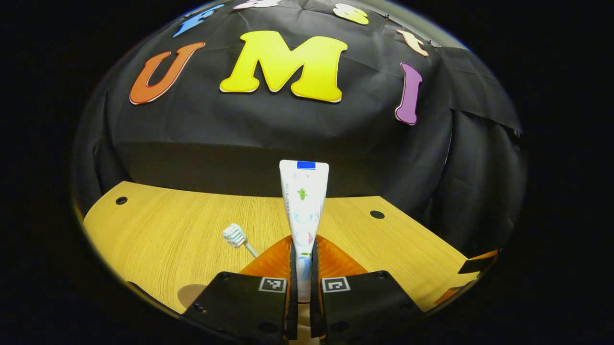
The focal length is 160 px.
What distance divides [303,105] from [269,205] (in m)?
0.35

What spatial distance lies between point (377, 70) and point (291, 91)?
13.39 inches

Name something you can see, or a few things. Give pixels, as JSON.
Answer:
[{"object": "toothbrush", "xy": [237, 237]}]

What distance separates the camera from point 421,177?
643 mm

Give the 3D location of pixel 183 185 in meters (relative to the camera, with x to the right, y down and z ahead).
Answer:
(-0.405, 0.036, 0.392)

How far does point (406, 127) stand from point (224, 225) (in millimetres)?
723

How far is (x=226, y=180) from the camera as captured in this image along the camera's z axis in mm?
437

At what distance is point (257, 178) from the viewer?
46.6 cm

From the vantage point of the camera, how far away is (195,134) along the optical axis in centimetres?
34.1

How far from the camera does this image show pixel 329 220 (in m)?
0.41

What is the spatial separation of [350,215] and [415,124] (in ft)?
1.68

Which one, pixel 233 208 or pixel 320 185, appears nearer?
pixel 320 185

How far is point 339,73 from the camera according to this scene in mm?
372

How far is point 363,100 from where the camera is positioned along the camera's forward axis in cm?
42.3

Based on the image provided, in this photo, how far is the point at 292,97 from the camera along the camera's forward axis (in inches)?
14.95

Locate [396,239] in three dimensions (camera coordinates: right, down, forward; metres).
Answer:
(0.259, 0.206, 0.347)

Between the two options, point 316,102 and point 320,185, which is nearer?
point 320,185
